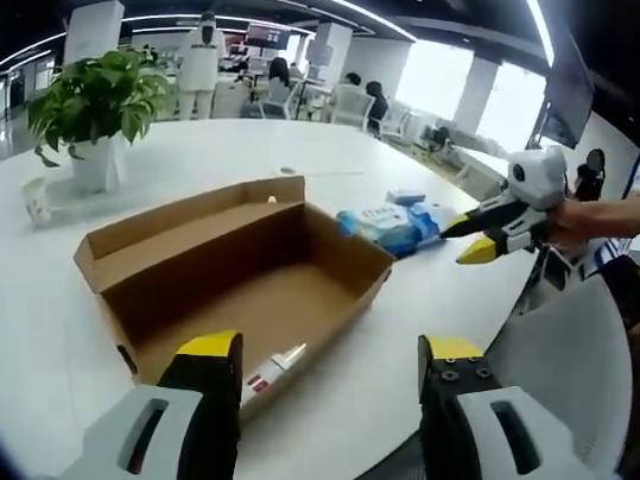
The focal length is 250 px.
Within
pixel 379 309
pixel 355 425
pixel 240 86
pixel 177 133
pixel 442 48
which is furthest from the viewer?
pixel 442 48

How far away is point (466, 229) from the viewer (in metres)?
0.298

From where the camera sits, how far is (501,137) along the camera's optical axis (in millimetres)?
3762

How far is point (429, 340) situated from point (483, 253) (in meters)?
0.193

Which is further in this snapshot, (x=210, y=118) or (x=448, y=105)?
(x=448, y=105)

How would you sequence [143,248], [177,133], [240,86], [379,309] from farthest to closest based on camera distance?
[240,86] > [177,133] > [379,309] > [143,248]

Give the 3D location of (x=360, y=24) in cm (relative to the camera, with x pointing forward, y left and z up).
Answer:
(465.5, -101.5, 552.7)

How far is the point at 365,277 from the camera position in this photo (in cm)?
33.0

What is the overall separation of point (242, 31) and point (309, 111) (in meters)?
3.907

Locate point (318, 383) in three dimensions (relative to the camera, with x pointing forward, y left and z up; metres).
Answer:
(0.243, 0.002, -0.156)

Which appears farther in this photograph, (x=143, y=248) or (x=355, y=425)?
(x=143, y=248)

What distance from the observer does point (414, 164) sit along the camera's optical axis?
1012 mm

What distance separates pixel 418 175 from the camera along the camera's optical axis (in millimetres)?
895

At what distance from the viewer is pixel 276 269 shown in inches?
14.16

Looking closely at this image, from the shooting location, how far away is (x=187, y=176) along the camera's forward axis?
514 millimetres

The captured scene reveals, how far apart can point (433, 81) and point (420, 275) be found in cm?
599.6

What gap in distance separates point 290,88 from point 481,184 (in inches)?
95.91

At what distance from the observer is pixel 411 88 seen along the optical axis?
4.981 m

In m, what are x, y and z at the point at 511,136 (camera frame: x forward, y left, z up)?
(3.597, -3.781, 2.017)

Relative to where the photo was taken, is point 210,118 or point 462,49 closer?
point 210,118

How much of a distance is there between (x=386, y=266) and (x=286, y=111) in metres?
2.912

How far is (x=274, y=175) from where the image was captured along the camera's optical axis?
0.605 m

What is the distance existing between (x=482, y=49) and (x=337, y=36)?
380.1 centimetres
